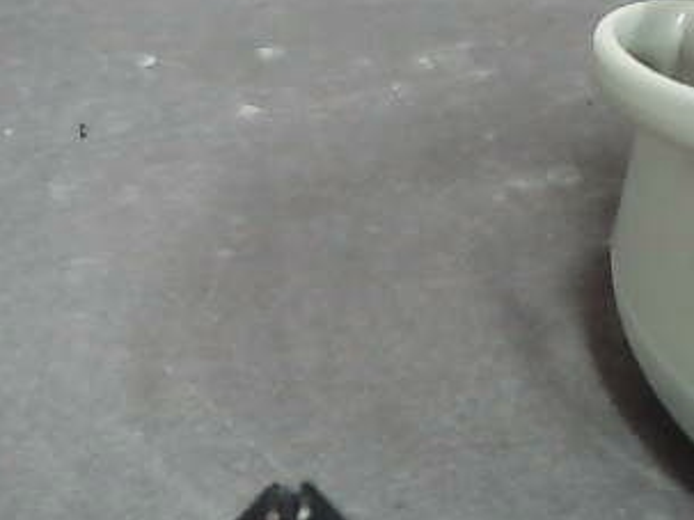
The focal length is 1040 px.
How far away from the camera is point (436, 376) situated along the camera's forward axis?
1.069 feet

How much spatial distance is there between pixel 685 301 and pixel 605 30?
74 mm

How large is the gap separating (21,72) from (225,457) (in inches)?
12.20

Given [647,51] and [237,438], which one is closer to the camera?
[647,51]

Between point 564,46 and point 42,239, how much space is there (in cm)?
30.2

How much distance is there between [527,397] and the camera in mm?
318

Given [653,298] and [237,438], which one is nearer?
[653,298]

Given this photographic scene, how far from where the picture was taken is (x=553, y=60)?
1.779ft

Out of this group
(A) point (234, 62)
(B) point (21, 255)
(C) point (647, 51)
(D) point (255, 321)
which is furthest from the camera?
(A) point (234, 62)

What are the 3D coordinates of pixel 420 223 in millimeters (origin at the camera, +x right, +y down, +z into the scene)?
(28, -14, 404)

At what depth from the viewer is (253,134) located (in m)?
0.470

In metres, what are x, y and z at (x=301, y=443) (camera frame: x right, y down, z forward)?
(-0.013, 0.053, 0.299)

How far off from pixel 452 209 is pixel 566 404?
12.1cm

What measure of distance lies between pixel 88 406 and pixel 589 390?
0.502ft

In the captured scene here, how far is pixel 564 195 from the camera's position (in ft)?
1.393

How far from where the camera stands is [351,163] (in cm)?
44.7

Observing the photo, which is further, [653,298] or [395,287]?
[395,287]

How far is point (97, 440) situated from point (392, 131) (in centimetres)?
22.8

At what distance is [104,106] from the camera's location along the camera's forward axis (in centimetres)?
49.3

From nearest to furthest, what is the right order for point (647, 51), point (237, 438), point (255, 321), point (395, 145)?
point (647, 51)
point (237, 438)
point (255, 321)
point (395, 145)

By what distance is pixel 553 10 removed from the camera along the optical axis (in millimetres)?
605

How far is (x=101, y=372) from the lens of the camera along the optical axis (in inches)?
12.74

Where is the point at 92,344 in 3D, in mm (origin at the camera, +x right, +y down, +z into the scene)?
(-83, 28, 336)
